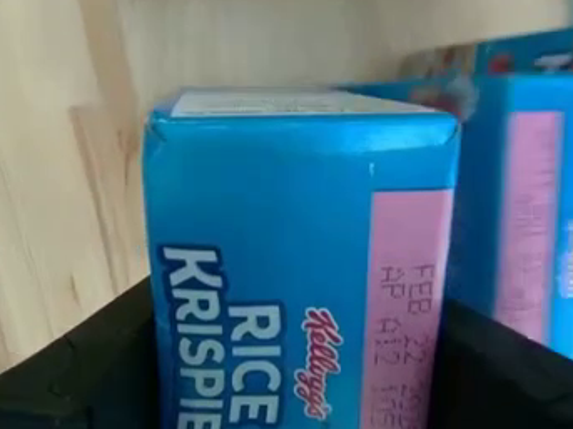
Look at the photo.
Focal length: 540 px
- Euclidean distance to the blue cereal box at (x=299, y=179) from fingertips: 1.8 in
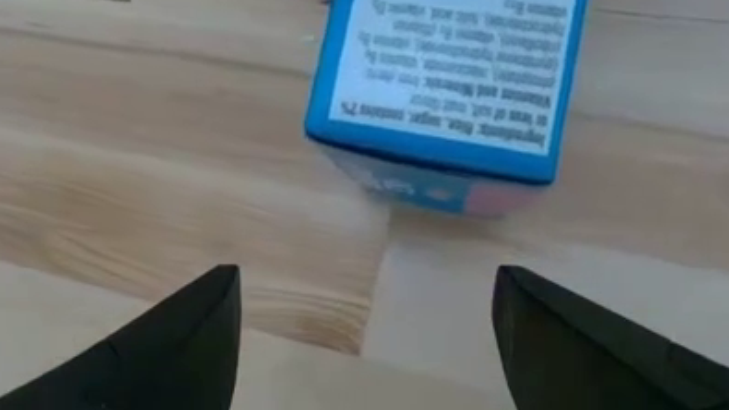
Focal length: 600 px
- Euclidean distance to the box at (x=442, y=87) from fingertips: 1.5 in
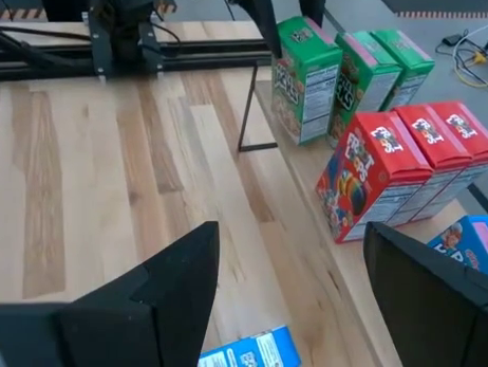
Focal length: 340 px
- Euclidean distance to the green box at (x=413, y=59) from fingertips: 13.5 in
